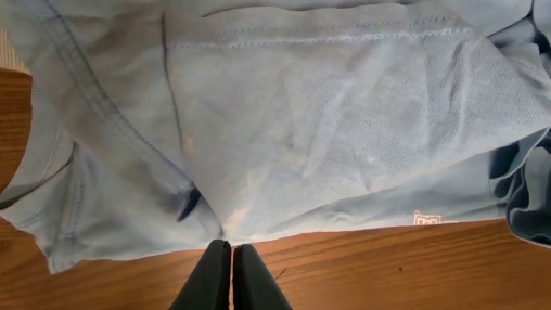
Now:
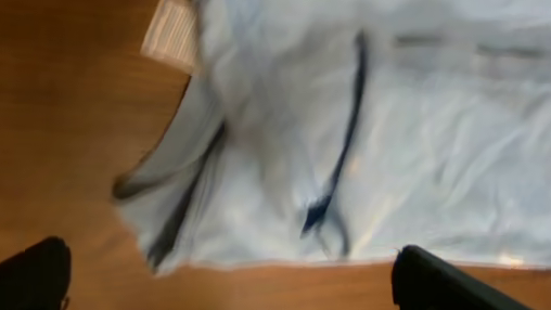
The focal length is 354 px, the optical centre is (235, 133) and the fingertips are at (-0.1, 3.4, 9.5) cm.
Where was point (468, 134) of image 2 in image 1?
[302, 96]
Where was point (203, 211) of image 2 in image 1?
[80, 209]
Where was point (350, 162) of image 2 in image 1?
[185, 141]
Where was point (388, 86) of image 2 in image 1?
[191, 59]
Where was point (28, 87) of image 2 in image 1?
out of view
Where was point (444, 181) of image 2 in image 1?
[297, 146]
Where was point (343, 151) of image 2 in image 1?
[178, 131]
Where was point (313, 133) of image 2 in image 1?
[143, 118]
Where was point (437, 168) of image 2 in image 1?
[286, 134]
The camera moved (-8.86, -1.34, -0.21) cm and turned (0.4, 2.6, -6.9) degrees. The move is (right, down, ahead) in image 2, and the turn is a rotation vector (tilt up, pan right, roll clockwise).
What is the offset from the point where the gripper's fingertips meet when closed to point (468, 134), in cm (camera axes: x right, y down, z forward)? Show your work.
Same point in image 1: (302, 96)
Lens distortion: small
Corrected for the turn = (302, 96) rotated by (-0.4, -2.6, 6.9) degrees = (289, 106)
Disparity in x = 289 - 468 = -179 px
Pixels from centre = 289 - 235 = 54 px
Depth = (focal length * move right - pixels from centre * move ahead) / disparity = (354 * (-8.86) - 54 * (-0.21)) / (-179) = (-3136.44 - (-11.34)) / (-179) = -3125.1 / (-179) = 17.5 cm
Right of the camera ≈ 11.7 cm
Down from the camera ≈ 0.1 cm
From the fingertips = (right, down, depth) - fingertips = (11.7, 0.1, 17.5) - (-0.1, 3.4, 9.5) = (11.8, -3.3, 8.0) cm
If I closed now, would that point be between the fingertips? no
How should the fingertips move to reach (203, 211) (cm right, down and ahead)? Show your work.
Same point in image 1: (80, 209)
Lens distortion: small
Corrected for the turn = (80, 209) rotated by (-0.4, -2.6, 6.9) degrees = (52, 193)
Disparity in x = 52 - 203 = -151 px
Pixels from centre = 52 - 235 = -183 px
Depth = (focal length * move right - pixels from centre * move ahead) / disparity = (354 * (-8.86) - (-183) * (-0.21)) / (-151) = (-3136.44 - 38.43) / (-151) = -3174.87 / (-151) = 21.0 cm
Right of the camera = (x - centre x) * depth / focal length = (203 - 235) * 21.0 / 354 = -1.9 cm
Down from the camera = (y - centre y) * depth / focal length = (211 - 133) * 21.0 / 354 = 4.6 cm
From the fingertips = (right, down, depth) - fingertips = (-1.9, 4.6, 21.0) - (-0.1, 3.4, 9.5) = (-1.8, 1.2, 11.5) cm
If I closed now, would that point be between the fingertips? no
